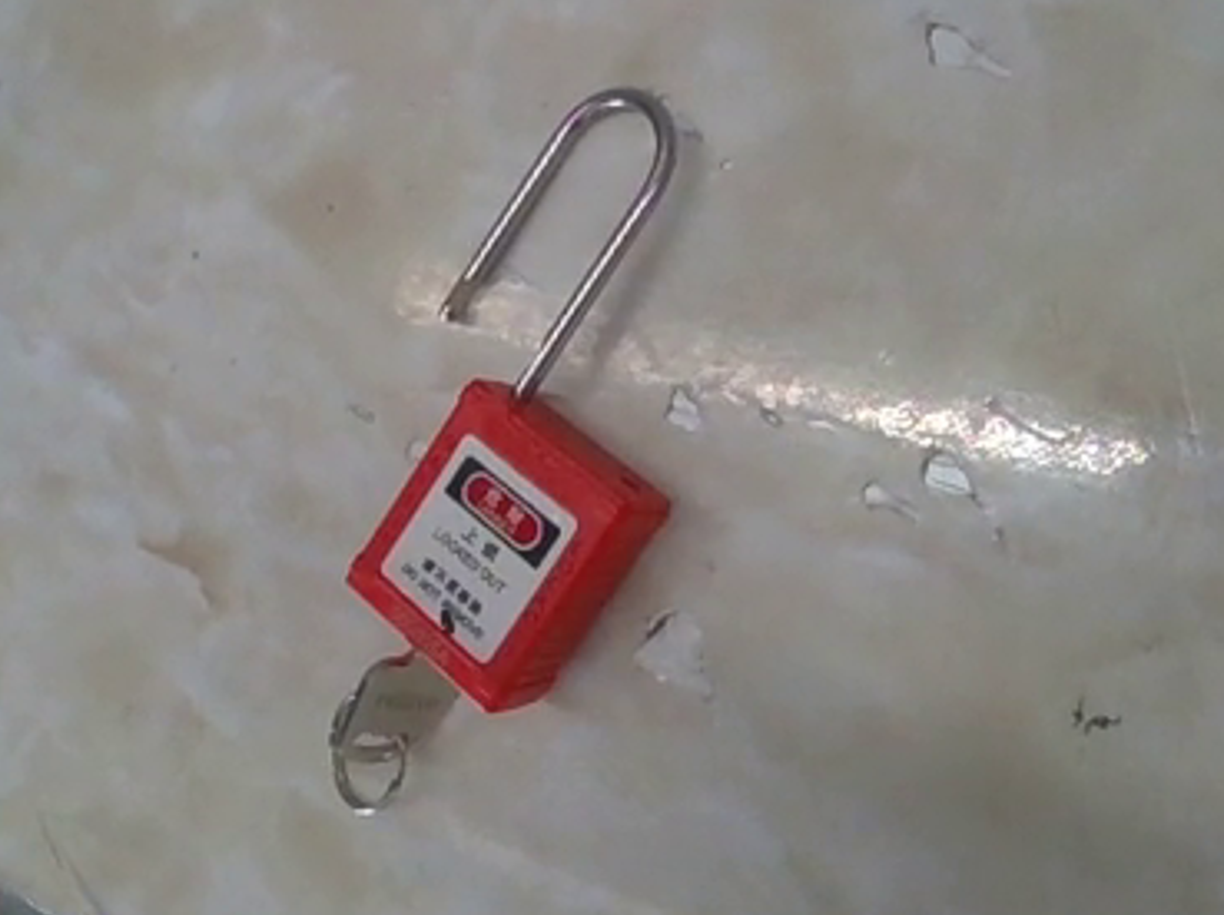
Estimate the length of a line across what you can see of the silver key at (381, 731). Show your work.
Physical size ≈ 1.7 cm
Endpoints: (339, 705), (412, 750)
Size in pixels = √((412 - 339)² + (750 - 705)²) = 86 px
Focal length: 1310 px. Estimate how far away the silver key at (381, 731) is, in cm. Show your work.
Distance from the camera = focal length × physical size / size in pixels = 1310 × 1.7 / 86 = 25.9 cm
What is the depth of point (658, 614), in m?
0.233
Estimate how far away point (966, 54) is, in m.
0.221
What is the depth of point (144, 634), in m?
0.279
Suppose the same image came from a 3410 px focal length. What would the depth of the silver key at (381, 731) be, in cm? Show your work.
Distance from the camera = focal length × physical size / size in pixels = 3410 × 1.7 / 86 = 67.4 cm
